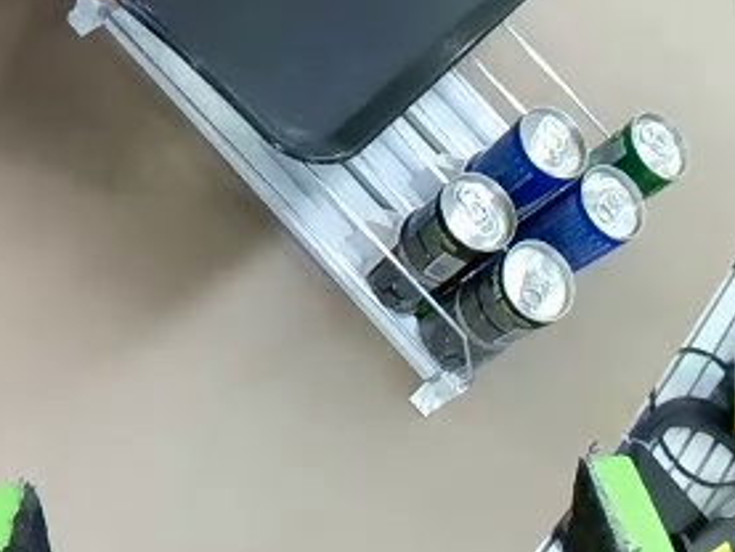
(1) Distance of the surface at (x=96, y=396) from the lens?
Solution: 56.7 cm
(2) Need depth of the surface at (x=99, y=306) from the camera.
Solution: 58.6 cm
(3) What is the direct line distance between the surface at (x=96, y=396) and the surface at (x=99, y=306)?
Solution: 5.8 cm
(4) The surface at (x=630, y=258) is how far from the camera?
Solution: 79.0 cm
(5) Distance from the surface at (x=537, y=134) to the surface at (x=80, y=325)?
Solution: 31.0 cm
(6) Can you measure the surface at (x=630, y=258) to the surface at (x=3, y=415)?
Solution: 51.2 cm
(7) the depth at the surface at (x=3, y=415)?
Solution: 53.8 cm
